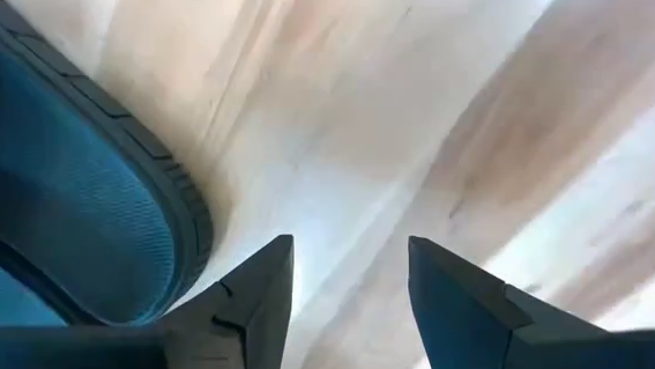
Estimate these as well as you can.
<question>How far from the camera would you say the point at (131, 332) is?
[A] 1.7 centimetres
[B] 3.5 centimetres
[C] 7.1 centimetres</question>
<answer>B</answer>
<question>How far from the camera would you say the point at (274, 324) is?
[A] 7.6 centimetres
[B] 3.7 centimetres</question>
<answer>A</answer>
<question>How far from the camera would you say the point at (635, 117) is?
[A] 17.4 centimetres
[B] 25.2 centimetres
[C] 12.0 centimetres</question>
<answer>C</answer>
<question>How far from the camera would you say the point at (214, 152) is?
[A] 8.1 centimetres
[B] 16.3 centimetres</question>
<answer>B</answer>
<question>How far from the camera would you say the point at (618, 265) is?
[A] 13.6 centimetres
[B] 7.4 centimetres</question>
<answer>A</answer>
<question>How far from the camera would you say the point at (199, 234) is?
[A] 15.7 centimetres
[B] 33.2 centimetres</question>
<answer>A</answer>
